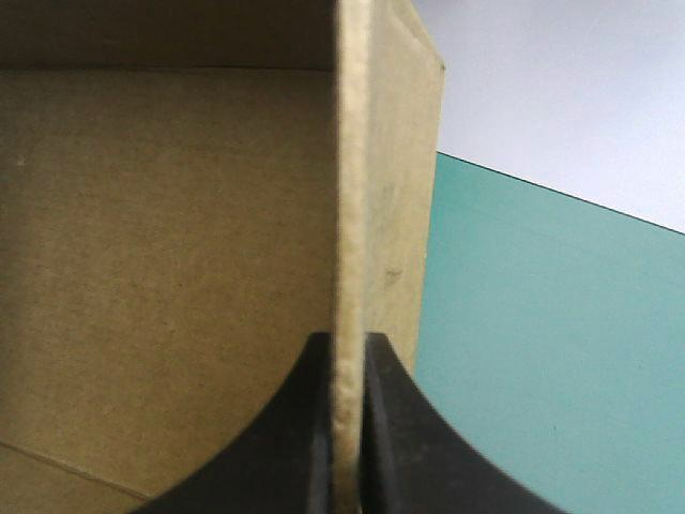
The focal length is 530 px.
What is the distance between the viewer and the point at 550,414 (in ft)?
1.373

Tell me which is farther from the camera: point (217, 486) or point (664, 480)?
point (664, 480)

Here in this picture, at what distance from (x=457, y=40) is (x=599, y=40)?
0.156m

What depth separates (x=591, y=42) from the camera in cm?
60.1

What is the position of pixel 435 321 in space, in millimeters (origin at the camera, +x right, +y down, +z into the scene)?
(83, 79, 466)

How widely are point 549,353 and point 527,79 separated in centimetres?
30.6

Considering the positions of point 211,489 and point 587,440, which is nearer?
point 211,489

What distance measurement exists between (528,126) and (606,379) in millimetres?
263

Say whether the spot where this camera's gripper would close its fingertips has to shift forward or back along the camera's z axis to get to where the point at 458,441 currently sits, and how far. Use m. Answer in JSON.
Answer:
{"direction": "back", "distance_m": 0.044}

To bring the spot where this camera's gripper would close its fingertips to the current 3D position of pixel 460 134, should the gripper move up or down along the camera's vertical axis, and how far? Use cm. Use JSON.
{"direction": "up", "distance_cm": 13.6}

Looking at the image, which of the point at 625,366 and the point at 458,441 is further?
the point at 625,366

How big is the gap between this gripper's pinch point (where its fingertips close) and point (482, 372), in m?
0.348

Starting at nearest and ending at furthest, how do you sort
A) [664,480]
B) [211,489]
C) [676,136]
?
[211,489], [664,480], [676,136]

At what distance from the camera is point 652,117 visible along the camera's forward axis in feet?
1.790

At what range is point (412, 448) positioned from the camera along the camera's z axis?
0.075 m

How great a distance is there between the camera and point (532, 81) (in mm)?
583

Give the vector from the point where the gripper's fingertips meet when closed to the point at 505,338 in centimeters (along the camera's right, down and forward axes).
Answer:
(13.8, 5.9, 32.9)

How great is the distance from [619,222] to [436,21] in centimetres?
32.1

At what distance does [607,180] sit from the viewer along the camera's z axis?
51.6cm

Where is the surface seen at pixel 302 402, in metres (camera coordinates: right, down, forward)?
(-0.006, 0.028, 0.088)

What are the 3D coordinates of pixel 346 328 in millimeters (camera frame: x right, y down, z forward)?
(1, 18, 96)

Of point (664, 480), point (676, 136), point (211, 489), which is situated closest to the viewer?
point (211, 489)

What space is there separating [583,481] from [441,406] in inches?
4.43

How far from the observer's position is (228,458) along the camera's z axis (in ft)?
0.234

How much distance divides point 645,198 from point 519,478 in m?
0.284

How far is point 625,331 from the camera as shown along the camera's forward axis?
1.458 feet

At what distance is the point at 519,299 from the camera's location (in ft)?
1.534
